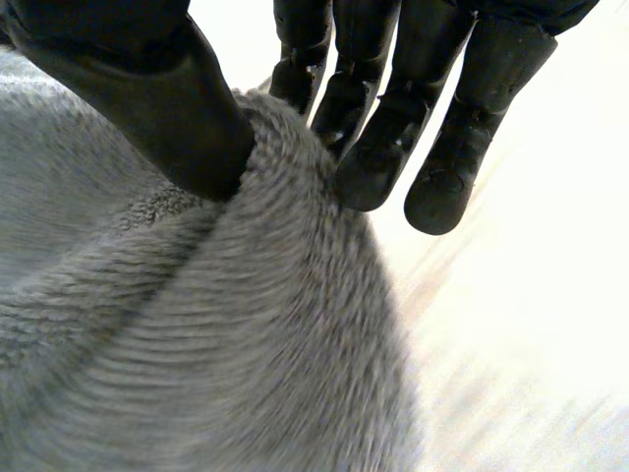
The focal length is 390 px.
closest to lens, the point at <465, 254> or the point at <254, 17> = the point at <465, 254>
the point at <254, 17> / the point at <493, 153> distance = 0.53 m
the point at <493, 153> z distance from camera = 0.63 m
distance the point at <434, 270> to the point at <465, 254> = 0.05 m
the point at <434, 270> camera depth = 0.57 m
farther one between the point at <523, 163> and the point at <575, 389> = the point at <523, 163>
